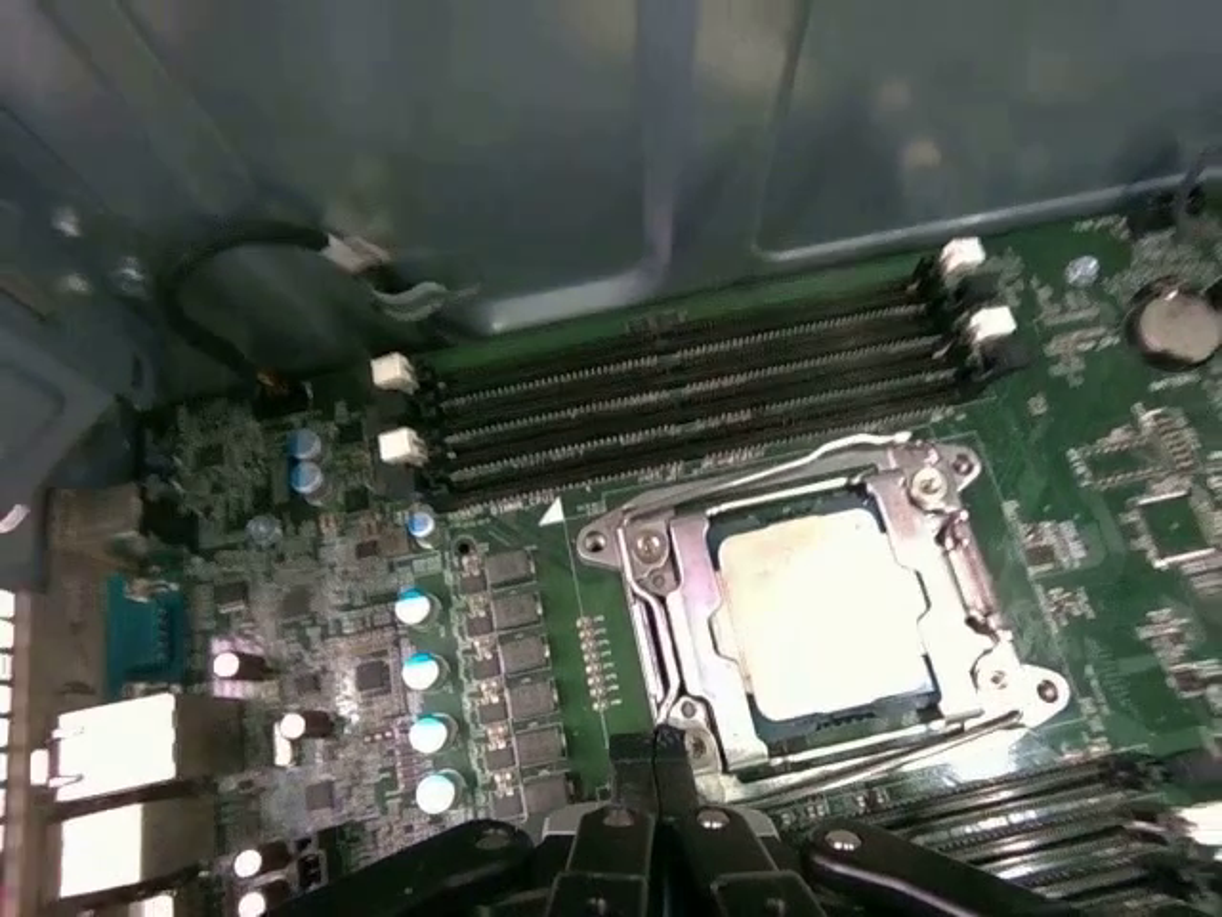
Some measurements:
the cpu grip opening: 48 mm
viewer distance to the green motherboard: 187 mm
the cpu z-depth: 172 mm
